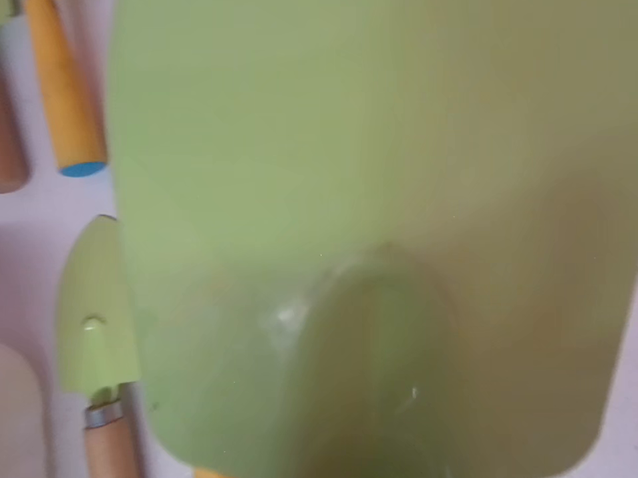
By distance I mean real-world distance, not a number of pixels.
Euclidean pixel (x=8, y=69)–pixel (x=85, y=331):
7.1 in
far object pixel (x=85, y=331) vs pixel (x=8, y=69):
pixel (x=8, y=69)
distance pixel (x=115, y=439) to pixel (x=21, y=62):
9.3 in
camera depth of pixel (x=33, y=19):
10.9 in
depth reading for pixel (x=21, y=62):
12.5 in
direct distance pixel (x=135, y=446)–pixel (x=33, y=19):
9.6 in
pixel (x=135, y=446) depth from viewpoint:
11.1 in
